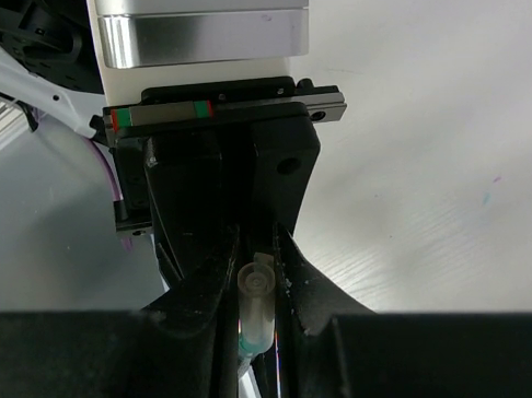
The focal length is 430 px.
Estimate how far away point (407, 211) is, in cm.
39.3
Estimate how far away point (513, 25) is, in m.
0.41
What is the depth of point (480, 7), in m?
0.43
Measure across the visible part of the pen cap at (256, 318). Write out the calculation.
True size: about 3.6 cm
Edge pixels: (256, 253), (256, 355)
Size in pixels = 355 - 253 = 102 px
